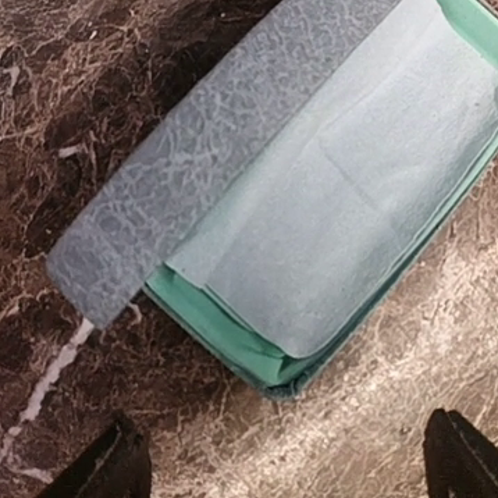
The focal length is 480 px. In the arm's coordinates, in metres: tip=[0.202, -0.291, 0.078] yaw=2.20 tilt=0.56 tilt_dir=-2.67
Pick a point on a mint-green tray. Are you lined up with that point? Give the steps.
Mint-green tray: pixel (476, 22)
Going straight down, the gripper lands at: (270, 376)
Gap right in the picture: about 0.082 m
Gap up in the picture: about 0.127 m
Picture right, in the arm's axes = (cos(yaw), sin(yaw)) = (cos(2.20), sin(2.20)) = (-0.589, 0.808)
Picture up, in the arm's axes = (-sin(yaw), cos(yaw)) = (-0.808, -0.589)
Move = gap right * picture right + gap up * picture up = 0.082 * (-0.589, 0.808) + 0.127 * (-0.808, -0.589) = (-0.151, -0.009) m
Target = tip + move = (0.202, -0.291) + (-0.151, -0.009) = (0.051, -0.300) m
Length of the move = sqrt((-0.151)^2 + (-0.009)^2) = 0.151 m
Lined up (within 0.02 m)? 0.151 >= 0.02, so no
